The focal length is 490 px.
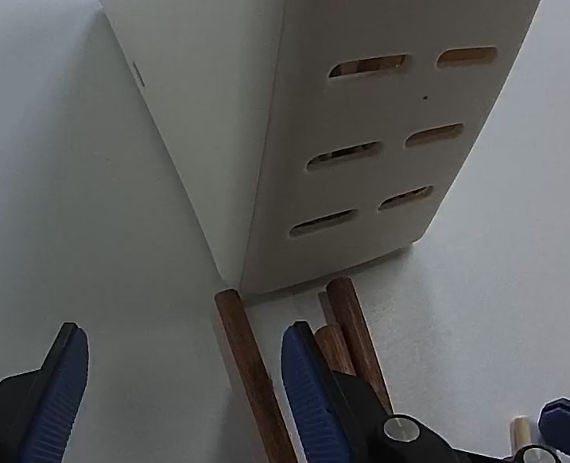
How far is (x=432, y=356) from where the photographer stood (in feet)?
0.498

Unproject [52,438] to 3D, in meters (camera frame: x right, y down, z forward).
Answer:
(-0.044, 0.042, 0.083)

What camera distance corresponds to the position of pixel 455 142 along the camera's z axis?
124 millimetres

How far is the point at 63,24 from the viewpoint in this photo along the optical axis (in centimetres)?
22.5

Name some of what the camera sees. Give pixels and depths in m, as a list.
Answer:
- cream slotted utensil holder (296, 11): 0.074 m
- pale chopstick (520, 428): 0.138 m

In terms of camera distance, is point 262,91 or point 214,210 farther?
point 214,210

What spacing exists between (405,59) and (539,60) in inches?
10.83

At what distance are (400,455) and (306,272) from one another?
0.075 meters

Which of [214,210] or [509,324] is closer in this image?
[214,210]

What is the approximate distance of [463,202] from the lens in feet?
0.644

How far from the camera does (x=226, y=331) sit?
0.143 meters

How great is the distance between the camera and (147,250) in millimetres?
155

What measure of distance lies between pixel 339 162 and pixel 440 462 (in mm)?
66

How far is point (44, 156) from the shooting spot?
16.9 cm

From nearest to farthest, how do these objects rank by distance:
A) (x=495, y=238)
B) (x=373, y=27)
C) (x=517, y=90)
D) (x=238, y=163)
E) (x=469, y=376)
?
(x=373, y=27), (x=238, y=163), (x=469, y=376), (x=495, y=238), (x=517, y=90)

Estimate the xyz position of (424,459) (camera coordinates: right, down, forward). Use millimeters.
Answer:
(26, 39, 77)

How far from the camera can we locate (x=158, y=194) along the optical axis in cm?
16.8

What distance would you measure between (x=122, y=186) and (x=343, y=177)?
90 mm
